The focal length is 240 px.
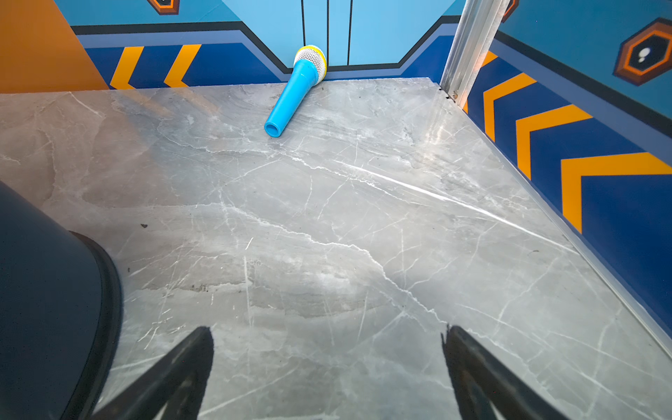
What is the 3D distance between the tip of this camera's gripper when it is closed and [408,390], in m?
0.086

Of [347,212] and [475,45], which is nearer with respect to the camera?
[347,212]

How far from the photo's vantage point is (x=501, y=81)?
35.2 cm

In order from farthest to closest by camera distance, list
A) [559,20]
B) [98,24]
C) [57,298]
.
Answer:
1. [98,24]
2. [559,20]
3. [57,298]

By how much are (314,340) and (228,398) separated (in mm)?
56

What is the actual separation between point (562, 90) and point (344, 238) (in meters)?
0.306

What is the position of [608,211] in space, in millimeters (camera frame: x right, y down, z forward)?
(285, 8, 240)

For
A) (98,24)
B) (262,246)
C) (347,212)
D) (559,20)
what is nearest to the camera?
(262,246)

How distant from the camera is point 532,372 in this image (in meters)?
0.146

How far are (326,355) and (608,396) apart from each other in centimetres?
16.7

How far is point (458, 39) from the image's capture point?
0.388 meters

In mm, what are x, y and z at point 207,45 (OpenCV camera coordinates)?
(-183, -225, 360)

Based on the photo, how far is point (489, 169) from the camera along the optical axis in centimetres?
26.3

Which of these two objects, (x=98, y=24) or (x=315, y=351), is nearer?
(x=315, y=351)

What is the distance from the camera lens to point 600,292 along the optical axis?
177mm

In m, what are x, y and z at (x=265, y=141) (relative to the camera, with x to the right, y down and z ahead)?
(-0.077, -0.072, 0.292)

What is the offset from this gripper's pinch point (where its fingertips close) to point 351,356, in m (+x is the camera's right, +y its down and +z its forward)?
(0.016, 0.041, 0.056)

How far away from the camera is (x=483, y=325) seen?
0.533ft

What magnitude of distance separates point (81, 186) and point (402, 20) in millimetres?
467

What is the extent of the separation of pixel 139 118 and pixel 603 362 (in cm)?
51.0

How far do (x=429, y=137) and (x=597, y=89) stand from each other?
16.1cm

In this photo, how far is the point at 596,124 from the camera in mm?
243

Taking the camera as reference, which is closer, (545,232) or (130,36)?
(545,232)

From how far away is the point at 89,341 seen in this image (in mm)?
141

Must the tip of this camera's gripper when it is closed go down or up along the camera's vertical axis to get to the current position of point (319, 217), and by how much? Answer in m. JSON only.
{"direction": "up", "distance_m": 0.038}

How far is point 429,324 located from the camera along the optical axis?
163 millimetres

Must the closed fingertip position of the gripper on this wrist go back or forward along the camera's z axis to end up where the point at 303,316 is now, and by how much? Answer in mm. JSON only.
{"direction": "forward", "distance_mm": 71}
